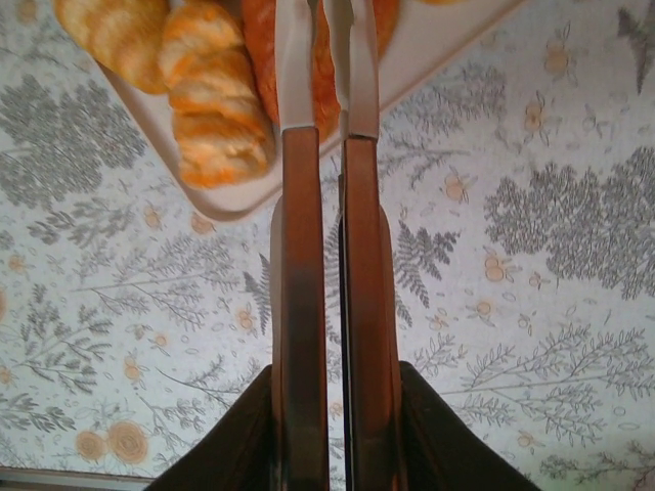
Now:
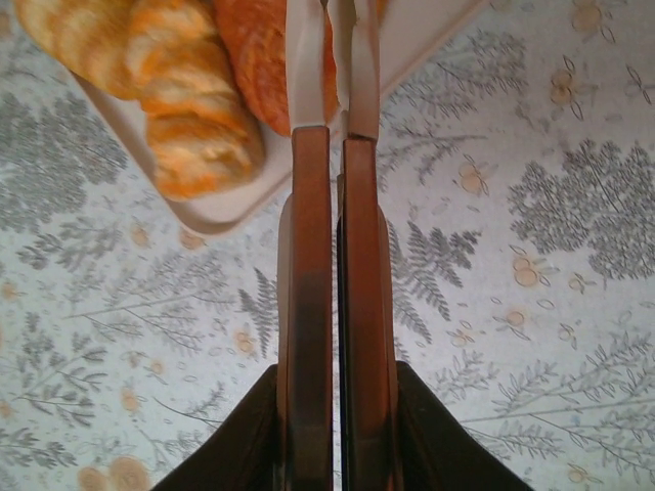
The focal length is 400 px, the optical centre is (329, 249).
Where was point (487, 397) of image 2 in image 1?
[456, 374]
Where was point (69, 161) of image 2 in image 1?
[86, 144]
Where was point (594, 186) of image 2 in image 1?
[554, 201]
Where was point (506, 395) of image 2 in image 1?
[472, 372]
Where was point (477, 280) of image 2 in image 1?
[454, 274]
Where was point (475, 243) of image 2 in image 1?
[454, 243]
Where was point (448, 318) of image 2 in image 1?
[428, 305]
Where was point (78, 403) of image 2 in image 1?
[80, 371]
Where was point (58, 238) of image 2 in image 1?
[71, 216]
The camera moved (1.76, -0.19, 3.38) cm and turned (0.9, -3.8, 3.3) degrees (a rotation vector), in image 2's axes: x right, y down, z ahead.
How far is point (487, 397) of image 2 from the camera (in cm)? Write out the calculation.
Match in image 1: (456, 374)
Lens distortion: small
Corrected for the turn = (456, 374) rotated by (-0.9, 3.8, -3.3) degrees = (494, 376)
Shift in y = 376 - 397 = -21 px
Pixels from centre = 376 - 249 = 127 px
Depth = (focal length * move down - pixels from centre * move ahead) / shift = (400 * (-0.19) - 127 * 3.38) / (-21) = (-76 - 429.26) / (-21) = -505.26 / (-21) = 24.1 cm
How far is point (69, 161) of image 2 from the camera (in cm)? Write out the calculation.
Match in image 1: (86, 144)
Lens distortion: small
Corrected for the turn = (86, 144) rotated by (-0.9, 3.8, -3.3) degrees = (117, 167)
Shift in x = 117 - 69 = 48 px
Pixels from centre = 117 - 329 = -212 px
Depth = (focal length * move right - pixels from centre * move ahead) / shift = (400 * 1.76 - (-212) * 3.38) / 48 = (704 - (-716.56)) / 48 = 1420.56 / 48 = 29.6 cm
